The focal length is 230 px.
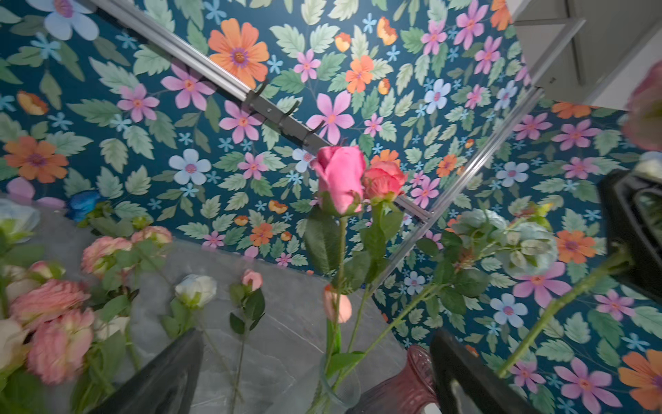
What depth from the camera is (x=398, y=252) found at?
101.1cm

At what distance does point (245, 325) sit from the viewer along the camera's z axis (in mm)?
523

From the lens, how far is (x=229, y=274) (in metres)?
0.621

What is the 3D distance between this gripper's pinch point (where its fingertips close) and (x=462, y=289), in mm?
323

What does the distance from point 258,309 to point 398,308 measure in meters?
0.669

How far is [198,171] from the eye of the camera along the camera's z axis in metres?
0.565

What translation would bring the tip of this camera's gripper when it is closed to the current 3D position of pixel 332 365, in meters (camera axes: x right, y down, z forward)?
(0.016, 0.135, 0.196)

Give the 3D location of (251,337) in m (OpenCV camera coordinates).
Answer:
(-0.153, 0.268, 0.512)

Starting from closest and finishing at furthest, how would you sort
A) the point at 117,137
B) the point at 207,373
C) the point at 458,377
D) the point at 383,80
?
the point at 458,377
the point at 207,373
the point at 117,137
the point at 383,80

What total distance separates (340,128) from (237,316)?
1.687ft

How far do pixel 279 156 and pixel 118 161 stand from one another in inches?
13.71

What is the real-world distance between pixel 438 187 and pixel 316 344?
2.325 ft

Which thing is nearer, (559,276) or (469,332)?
(559,276)

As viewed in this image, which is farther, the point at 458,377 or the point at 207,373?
the point at 207,373

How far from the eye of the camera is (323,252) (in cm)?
24.2

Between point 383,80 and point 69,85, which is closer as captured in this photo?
point 69,85

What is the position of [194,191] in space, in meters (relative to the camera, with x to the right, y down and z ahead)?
(-0.318, -0.039, 0.586)

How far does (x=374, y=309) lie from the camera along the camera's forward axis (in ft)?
3.100

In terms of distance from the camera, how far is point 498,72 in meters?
0.735

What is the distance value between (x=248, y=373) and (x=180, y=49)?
1.959 feet

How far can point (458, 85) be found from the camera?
0.705 m

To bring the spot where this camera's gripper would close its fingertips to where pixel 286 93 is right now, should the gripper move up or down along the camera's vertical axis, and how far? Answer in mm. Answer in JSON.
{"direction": "up", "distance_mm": 305}

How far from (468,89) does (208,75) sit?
0.748 metres

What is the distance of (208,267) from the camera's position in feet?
1.949

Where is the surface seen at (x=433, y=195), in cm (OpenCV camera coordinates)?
(46.1, -4.9, 93.6)

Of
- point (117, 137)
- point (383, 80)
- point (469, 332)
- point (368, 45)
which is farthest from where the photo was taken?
point (469, 332)

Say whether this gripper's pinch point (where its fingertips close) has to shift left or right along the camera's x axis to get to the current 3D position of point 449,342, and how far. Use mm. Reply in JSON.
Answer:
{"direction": "right", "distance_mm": 46}
